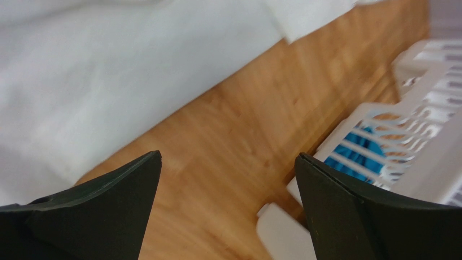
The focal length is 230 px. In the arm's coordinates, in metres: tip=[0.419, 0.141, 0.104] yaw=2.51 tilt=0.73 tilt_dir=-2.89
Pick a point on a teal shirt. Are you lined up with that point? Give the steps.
Teal shirt: at (357, 154)
Spot straight below the gripper: (183, 121)
Gap right in the picture ~ 0.192 m
Gap up in the picture ~ -0.055 m
Picture right, in the arm's axes = (cos(yaw), sin(yaw)) = (cos(2.51), sin(2.51)) = (-0.807, 0.590)
Picture up, in the arm's axes = (-sin(yaw), cos(yaw)) = (-0.590, -0.807)
Move = gap right * picture right + gap up * picture up = 0.192 * (-0.807, 0.590) + (-0.055) * (-0.590, -0.807) = (-0.122, 0.158) m
New position = tip + move = (0.419, 0.141) + (-0.122, 0.158) = (0.297, 0.299) m
Distance to move = sqrt((-0.122)**2 + 0.158**2) = 0.200 m
Lined up (within 0.02 m)? 0.200 >= 0.02, so no
